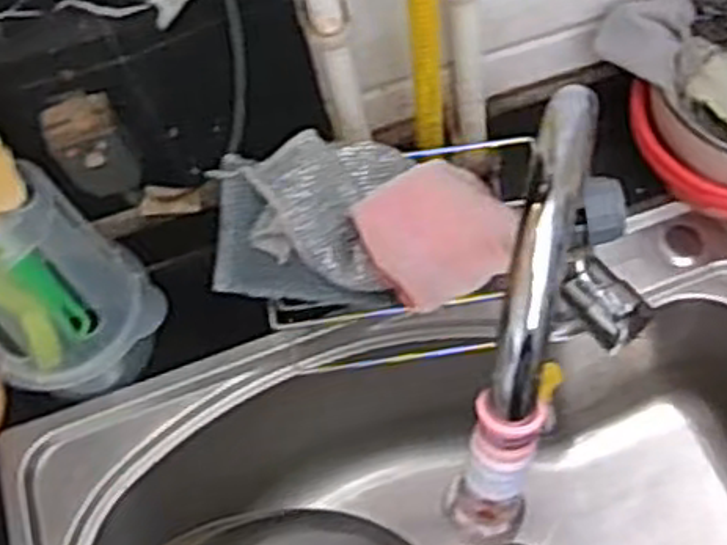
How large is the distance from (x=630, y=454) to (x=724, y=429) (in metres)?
0.09

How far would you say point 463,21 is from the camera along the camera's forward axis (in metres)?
0.67

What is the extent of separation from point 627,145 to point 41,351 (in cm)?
44.7

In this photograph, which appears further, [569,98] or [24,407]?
[24,407]

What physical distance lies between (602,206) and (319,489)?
45.8 centimetres

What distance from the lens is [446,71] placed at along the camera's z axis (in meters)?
0.73

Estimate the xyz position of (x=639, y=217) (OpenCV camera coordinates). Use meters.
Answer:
(0.223, -0.044, 0.784)

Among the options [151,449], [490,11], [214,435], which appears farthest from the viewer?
[214,435]

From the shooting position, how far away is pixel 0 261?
0.65 metres

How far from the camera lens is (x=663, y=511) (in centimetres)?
82.8

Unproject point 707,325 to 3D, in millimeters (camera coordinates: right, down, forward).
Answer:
(276, 44, 774)

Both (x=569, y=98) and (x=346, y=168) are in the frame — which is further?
(x=346, y=168)

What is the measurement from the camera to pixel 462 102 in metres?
0.75

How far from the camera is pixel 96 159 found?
646 mm

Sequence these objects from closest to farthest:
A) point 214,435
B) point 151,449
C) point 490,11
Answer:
point 490,11 → point 151,449 → point 214,435

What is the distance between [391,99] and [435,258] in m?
0.19

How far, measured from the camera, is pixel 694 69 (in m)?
0.69

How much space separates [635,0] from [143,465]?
0.49 meters

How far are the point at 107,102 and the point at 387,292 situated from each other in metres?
0.21

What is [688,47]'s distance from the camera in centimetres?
68.4

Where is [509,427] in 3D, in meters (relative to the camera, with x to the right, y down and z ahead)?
(0.064, 0.068, 0.434)

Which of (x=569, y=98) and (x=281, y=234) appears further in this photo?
(x=281, y=234)

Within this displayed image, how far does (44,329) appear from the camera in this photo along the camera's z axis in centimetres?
69.5
